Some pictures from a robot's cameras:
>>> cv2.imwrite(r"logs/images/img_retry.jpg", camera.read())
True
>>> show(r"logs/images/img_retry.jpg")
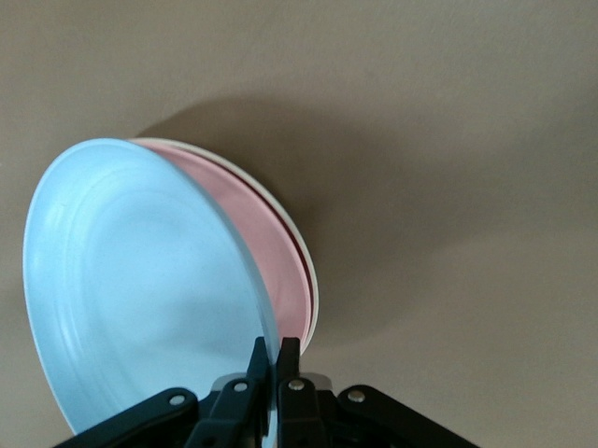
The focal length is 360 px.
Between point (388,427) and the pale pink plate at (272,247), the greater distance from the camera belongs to the pale pink plate at (272,247).
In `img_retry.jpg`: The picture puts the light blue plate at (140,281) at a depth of twenty centimetres.
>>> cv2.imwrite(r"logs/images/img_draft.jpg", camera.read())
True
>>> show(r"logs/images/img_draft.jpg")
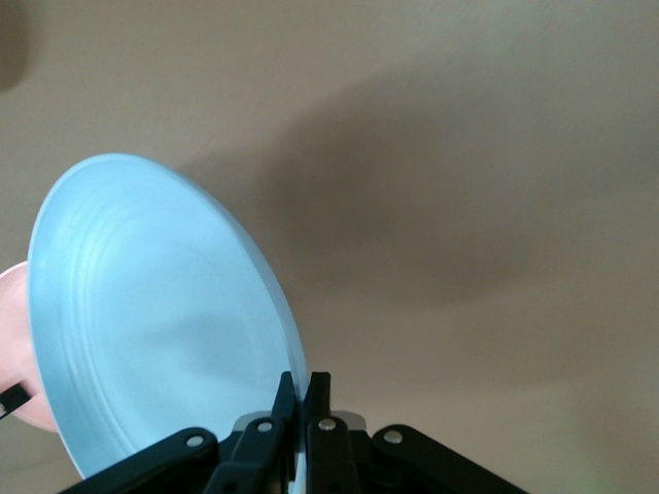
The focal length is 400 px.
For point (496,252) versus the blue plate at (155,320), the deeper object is point (496,252).
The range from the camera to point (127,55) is thirty-three centimetres.
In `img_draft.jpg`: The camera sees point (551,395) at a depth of thirty-nine centimetres.
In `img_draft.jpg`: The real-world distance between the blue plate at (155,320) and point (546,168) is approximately twenty-nine centimetres.
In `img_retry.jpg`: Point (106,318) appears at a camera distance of twenty-two centimetres.
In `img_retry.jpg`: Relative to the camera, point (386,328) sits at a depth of twenty-five centimetres.
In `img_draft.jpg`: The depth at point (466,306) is thirty-seven centimetres.
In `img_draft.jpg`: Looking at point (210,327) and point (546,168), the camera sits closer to point (210,327).
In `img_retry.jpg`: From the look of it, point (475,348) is twenty-four centimetres from the camera.
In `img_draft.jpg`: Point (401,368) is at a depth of forty centimetres.
